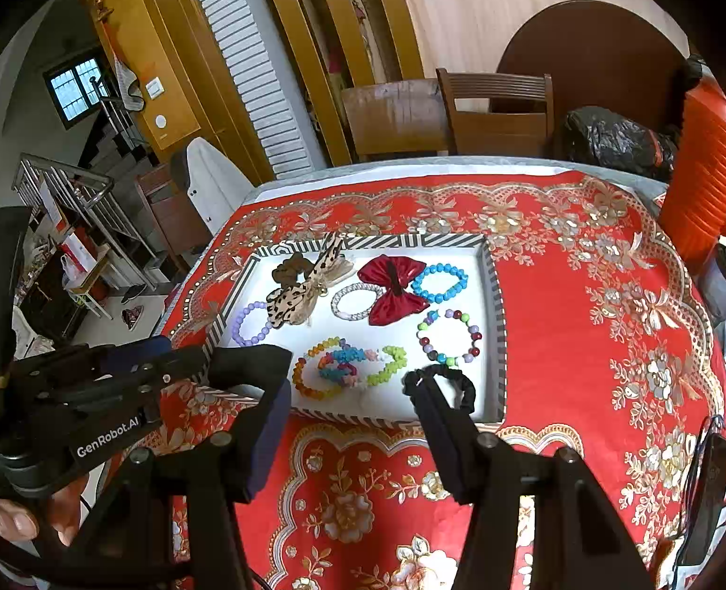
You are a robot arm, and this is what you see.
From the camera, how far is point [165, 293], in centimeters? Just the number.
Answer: 188.6
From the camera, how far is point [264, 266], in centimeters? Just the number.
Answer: 43.2
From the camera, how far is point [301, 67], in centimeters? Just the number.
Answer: 79.7
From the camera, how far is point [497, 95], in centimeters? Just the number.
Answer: 68.4
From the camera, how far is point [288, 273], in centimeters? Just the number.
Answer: 38.5
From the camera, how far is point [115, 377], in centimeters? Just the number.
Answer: 9.3
